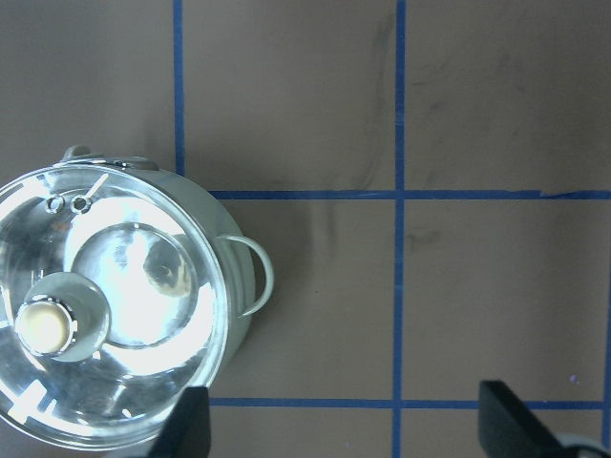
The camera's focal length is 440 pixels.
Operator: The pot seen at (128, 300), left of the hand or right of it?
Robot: left
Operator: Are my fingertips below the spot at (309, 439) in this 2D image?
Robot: no
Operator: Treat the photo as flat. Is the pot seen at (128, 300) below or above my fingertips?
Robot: above
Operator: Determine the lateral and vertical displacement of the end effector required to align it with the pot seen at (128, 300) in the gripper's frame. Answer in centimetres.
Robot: left: 18.3 cm / down: 3.3 cm
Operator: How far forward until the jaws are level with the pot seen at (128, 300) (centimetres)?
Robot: 25.8 cm
